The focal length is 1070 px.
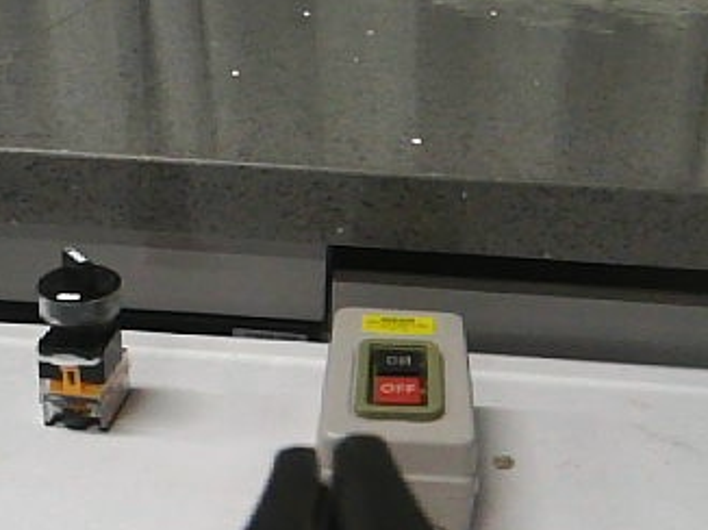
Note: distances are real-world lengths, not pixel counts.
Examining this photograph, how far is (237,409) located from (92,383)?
0.069 meters

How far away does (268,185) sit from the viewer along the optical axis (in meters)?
0.500

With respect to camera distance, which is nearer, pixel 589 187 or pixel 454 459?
pixel 454 459

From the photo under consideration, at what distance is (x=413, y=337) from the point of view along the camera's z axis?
440 millimetres

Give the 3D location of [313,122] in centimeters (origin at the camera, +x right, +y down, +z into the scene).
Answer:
(-2.1, -7.5, 56.4)

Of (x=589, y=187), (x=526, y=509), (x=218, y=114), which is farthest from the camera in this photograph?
(x=218, y=114)

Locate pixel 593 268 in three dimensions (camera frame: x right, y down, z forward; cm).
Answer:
(11.6, 0.1, 52.1)

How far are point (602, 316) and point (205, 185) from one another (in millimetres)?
203

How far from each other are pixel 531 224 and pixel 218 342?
166 millimetres

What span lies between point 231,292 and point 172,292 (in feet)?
0.099

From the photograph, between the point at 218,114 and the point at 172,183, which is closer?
the point at 172,183

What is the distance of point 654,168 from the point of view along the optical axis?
51.6 centimetres

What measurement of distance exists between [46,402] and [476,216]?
0.688 feet

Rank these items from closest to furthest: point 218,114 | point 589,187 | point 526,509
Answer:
point 526,509, point 589,187, point 218,114

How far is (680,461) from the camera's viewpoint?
459 millimetres

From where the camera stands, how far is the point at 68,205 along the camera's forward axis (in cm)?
51.1

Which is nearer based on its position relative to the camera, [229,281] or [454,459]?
[454,459]

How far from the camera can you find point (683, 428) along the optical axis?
48.2cm

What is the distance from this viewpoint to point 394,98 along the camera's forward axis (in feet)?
2.020

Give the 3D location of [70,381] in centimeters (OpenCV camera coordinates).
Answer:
(-11.9, 4.9, 44.9)

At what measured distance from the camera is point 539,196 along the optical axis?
0.492m

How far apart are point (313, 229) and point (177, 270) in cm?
7.8

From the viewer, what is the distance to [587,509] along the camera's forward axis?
1.401 feet
